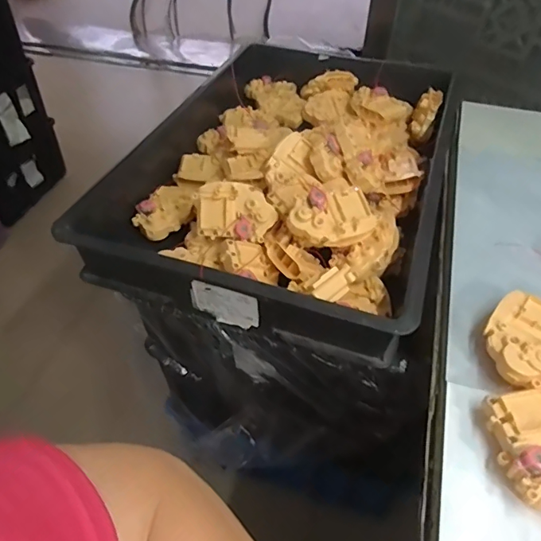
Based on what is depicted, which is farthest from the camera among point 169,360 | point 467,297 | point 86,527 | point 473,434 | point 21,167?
point 21,167

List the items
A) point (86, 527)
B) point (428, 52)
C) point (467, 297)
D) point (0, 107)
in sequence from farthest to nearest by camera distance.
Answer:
point (428, 52)
point (0, 107)
point (467, 297)
point (86, 527)

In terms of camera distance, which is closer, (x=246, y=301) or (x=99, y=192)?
(x=246, y=301)

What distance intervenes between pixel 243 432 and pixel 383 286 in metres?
0.41

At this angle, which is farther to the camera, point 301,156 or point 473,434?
point 301,156

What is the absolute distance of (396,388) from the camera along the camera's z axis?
1.756 feet

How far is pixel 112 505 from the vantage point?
241mm

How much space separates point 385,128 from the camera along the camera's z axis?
2.520 feet

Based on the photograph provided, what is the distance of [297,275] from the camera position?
0.54 m

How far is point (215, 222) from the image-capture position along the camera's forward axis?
22.34 inches

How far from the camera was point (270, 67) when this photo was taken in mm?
870

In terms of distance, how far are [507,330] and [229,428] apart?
534 millimetres

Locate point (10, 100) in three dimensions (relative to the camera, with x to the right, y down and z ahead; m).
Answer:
(-0.791, -0.517, 1.424)

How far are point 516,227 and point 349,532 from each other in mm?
661

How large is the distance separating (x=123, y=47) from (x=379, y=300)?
236.3 cm

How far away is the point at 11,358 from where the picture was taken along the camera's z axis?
138.1 centimetres

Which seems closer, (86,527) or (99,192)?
(86,527)

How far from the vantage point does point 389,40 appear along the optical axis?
193.4 cm

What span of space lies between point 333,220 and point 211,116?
0.41 metres

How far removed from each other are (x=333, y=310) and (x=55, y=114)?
151.1cm

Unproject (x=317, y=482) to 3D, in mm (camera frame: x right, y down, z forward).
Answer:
(98, 439, 968)

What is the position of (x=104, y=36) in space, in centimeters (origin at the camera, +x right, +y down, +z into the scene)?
(-85.8, -121.2, 241.9)

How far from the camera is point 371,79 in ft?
2.63
